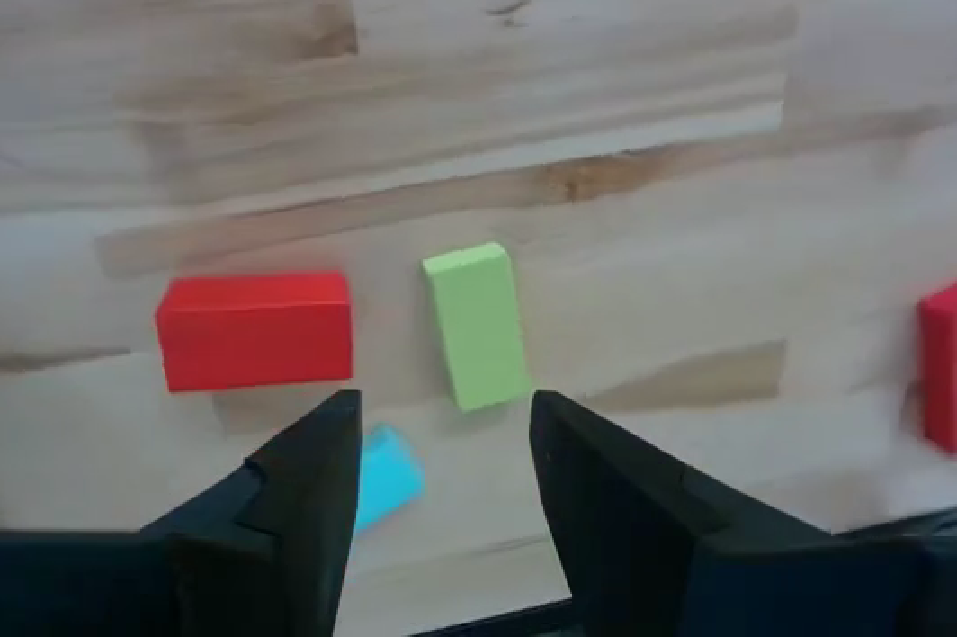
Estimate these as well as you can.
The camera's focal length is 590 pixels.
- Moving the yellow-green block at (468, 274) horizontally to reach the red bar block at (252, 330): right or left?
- left
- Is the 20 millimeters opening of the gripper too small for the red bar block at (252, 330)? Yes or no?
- yes
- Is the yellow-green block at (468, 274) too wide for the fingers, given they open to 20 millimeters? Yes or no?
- yes
